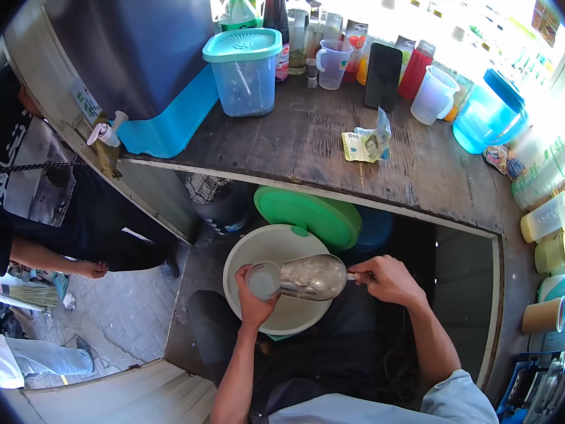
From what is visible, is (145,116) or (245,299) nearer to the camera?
(145,116)

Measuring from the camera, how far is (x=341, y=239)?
63.3cm

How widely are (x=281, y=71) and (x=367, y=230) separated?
2.111ft

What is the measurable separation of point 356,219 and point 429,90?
15.42 inches

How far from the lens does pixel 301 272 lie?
440mm

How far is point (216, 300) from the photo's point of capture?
578 mm

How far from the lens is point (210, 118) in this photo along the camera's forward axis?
1.369 feet

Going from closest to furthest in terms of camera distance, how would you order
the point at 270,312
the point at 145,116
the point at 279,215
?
the point at 145,116
the point at 270,312
the point at 279,215

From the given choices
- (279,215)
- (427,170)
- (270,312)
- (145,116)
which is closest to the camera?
(145,116)

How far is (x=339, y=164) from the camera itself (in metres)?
0.367

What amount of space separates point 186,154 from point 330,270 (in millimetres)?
368

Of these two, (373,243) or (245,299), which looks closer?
(245,299)

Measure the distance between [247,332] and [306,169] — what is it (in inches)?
14.26

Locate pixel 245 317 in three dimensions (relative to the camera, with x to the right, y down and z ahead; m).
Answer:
(-0.083, 0.232, 0.436)

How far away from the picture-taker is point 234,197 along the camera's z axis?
93.0 centimetres

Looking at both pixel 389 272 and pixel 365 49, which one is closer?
pixel 389 272

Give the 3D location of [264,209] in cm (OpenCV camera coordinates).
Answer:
(-6.0, -0.9, 72.6)

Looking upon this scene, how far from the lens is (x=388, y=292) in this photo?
300mm

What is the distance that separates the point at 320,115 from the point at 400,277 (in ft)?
1.133

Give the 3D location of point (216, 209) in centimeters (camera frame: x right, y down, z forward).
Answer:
(-27.7, -1.0, 88.5)

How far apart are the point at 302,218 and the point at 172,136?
430 mm

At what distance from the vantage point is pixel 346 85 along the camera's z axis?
47.3cm

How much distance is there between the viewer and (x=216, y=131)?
0.403 m
